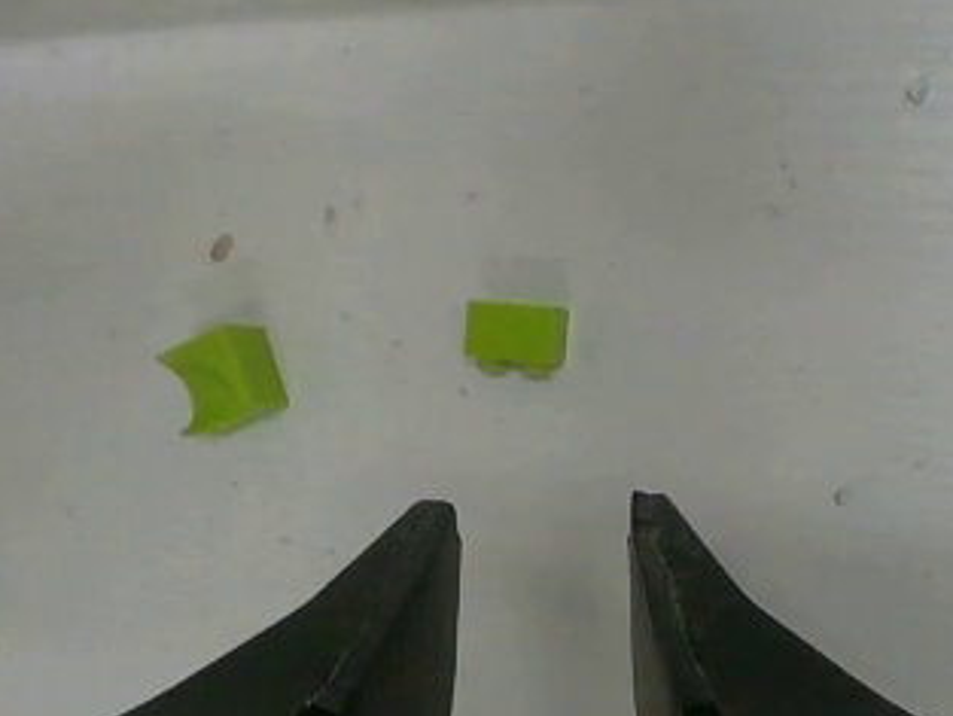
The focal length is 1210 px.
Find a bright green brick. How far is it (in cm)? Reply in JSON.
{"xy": [506, 336], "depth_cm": 20.2}
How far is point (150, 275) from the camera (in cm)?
23.5
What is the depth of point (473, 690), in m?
0.210
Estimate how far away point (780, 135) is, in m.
0.193
